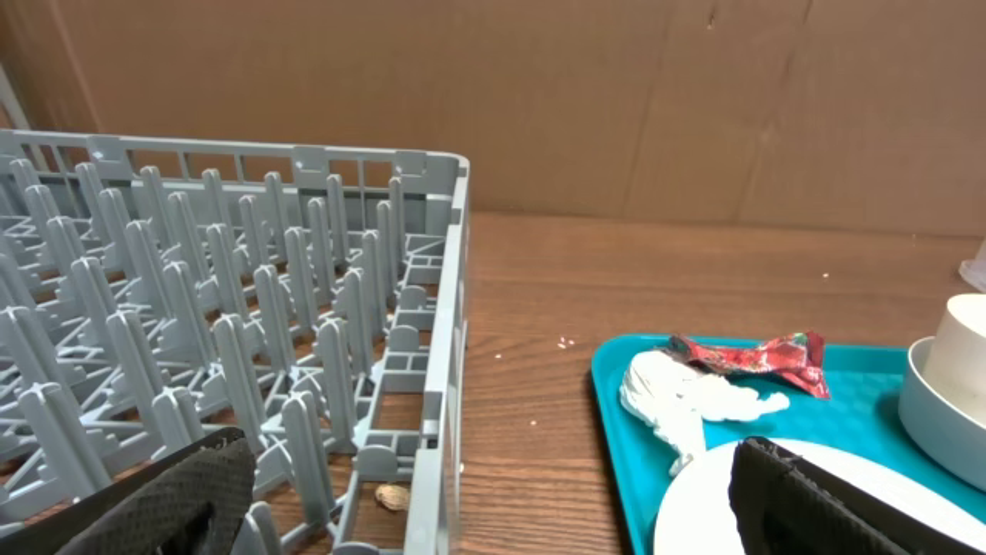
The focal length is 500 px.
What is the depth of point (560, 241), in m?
0.56
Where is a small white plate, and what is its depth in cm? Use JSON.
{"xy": [697, 518], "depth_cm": 25.2}
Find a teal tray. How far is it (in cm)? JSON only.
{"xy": [851, 423], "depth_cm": 33.7}
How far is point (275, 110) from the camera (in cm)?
56.2
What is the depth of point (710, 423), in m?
0.33
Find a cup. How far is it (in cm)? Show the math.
Position in the image: (952, 372)
Edge pixels: (954, 296), (954, 404)
Size in pixels = 404 - 296 = 108 px
Real size: about 6.8 cm
Depth = focal length * real size / size in pixels = 500 * 6.8 / 108 = 31.5 cm
